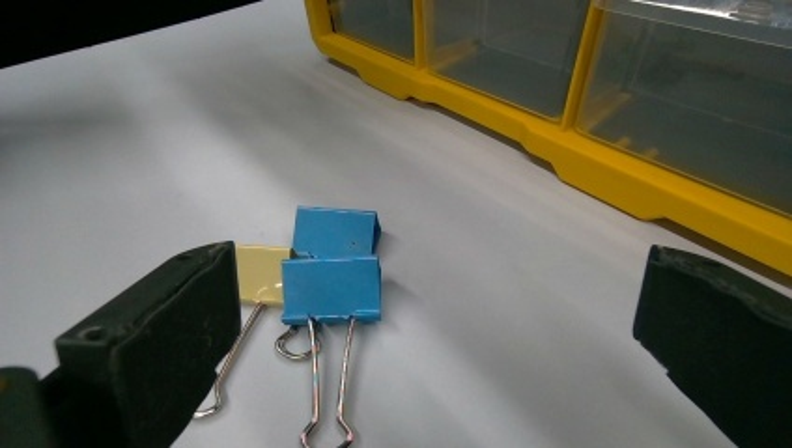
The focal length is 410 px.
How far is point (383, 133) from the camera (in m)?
0.29
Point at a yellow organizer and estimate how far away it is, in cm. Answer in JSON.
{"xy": [636, 88], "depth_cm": 18.9}
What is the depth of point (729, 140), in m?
0.17
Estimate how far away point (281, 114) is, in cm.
32.1
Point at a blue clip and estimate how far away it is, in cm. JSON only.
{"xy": [337, 232], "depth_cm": 20.0}
